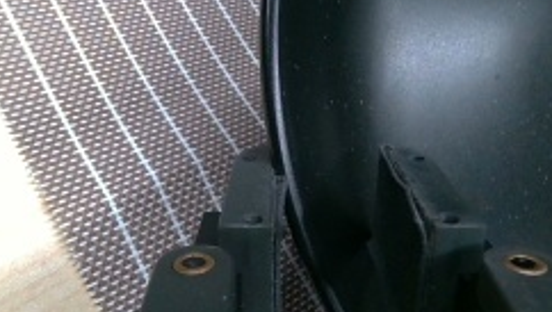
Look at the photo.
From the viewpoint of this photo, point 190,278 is 6.7 centimetres away.
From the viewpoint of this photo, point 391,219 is 9.3 centimetres away.
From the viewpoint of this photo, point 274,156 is 9.8 centimetres away.
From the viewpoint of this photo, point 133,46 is 14.8 centimetres away.
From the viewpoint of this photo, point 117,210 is 12.5 centimetres away.
